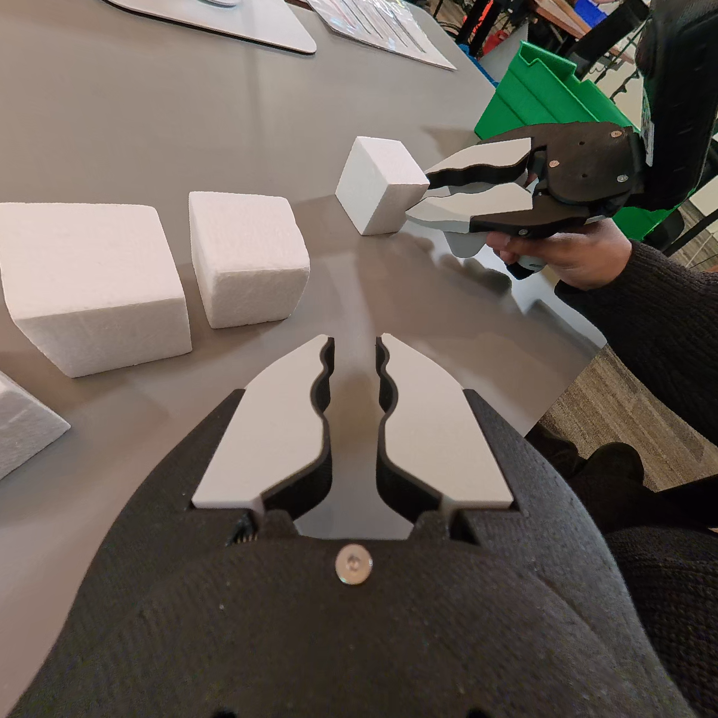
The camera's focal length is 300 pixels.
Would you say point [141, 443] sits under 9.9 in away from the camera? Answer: yes
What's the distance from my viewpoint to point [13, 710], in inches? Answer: 1.6 in
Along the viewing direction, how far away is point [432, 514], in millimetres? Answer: 60 mm
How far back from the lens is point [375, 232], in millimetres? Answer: 260 mm
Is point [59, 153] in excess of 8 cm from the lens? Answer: yes
